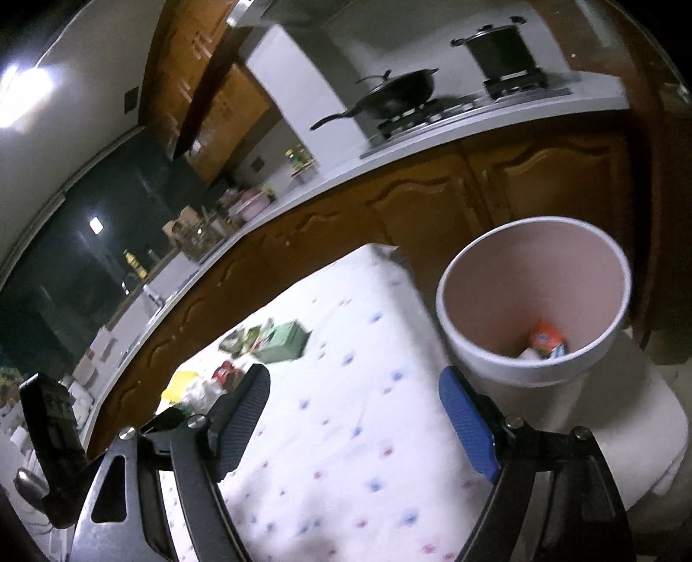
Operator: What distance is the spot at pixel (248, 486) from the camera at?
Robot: 22.4 centimetres
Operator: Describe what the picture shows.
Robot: A tilted view of a kitchen shows a cloth-covered surface with small items on it, an open round container beside it, and a counter with cookware behind, with black gripper fingers in the foreground.
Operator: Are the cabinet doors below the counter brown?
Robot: Yes, the cabinet doors below the counter are brown.
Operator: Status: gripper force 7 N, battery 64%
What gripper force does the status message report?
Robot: 7 N
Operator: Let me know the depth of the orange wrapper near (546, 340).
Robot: 32.2 centimetres
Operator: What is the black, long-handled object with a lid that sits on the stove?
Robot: A frying pan or wok
